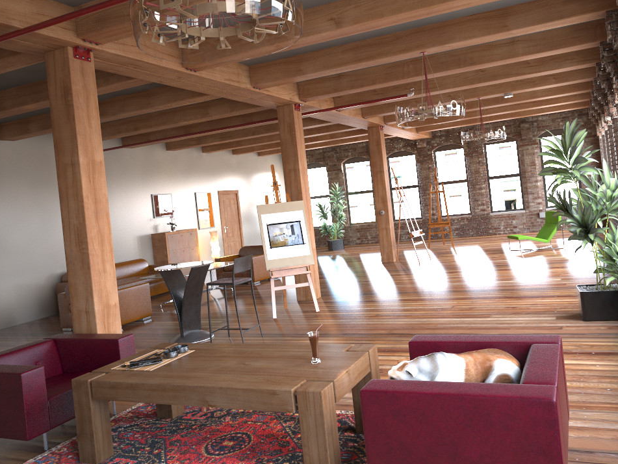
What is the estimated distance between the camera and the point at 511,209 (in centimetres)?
1658

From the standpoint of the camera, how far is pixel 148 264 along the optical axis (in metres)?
12.3

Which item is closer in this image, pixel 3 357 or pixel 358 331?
pixel 3 357

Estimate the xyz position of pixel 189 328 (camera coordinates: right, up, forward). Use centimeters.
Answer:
(-146, -117, 708)

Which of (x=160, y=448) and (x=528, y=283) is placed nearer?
(x=160, y=448)

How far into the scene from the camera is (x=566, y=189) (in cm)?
1594

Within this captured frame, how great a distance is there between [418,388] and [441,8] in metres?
3.68

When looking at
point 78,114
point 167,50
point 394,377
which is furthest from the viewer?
point 78,114

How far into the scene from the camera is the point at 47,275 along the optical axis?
33.8ft

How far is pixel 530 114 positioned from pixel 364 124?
15.6ft

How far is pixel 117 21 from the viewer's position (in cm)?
463

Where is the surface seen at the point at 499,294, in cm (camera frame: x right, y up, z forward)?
(261, -85, 797)

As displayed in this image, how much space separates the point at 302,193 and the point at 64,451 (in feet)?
18.5

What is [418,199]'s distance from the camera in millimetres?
17689

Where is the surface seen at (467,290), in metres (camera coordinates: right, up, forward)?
(2.31, -0.85, 8.48)

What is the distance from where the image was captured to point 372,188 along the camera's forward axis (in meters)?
18.3

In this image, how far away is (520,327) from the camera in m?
6.05

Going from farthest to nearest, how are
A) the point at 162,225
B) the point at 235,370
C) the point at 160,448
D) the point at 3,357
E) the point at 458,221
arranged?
1. the point at 458,221
2. the point at 162,225
3. the point at 3,357
4. the point at 160,448
5. the point at 235,370

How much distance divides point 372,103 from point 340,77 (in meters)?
0.91

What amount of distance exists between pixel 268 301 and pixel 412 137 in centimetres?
867

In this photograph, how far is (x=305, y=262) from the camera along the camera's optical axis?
817 cm

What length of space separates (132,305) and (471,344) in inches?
247

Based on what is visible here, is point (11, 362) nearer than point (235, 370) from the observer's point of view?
No
